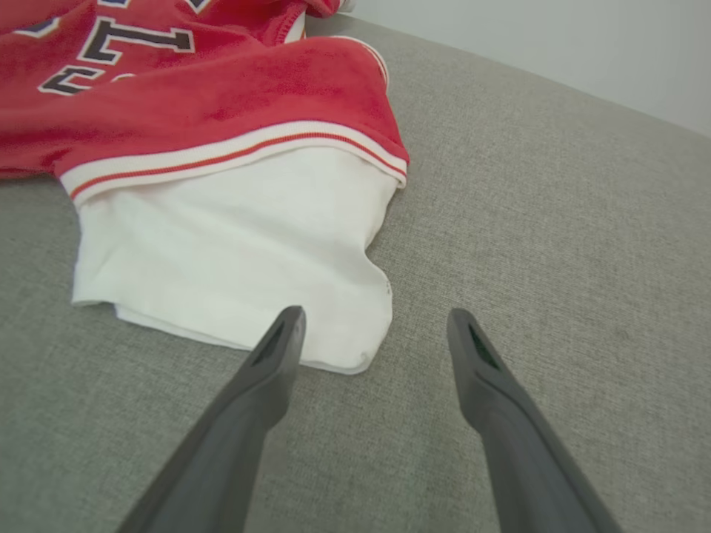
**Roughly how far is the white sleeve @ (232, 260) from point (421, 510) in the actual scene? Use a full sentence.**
Measured point to point, the white sleeve @ (232, 260) and point (421, 510) are 4.7 inches apart.

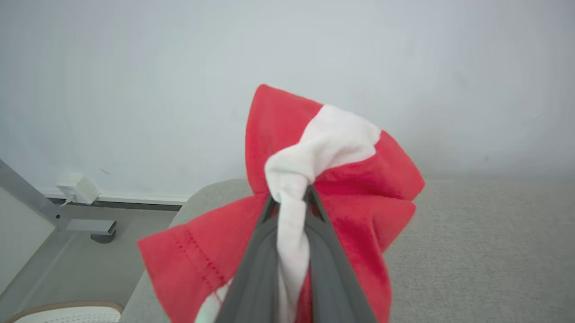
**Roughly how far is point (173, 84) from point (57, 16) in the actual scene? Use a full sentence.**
Measured point to point, point (173, 84) and point (57, 16) are 10.4 inches apart.

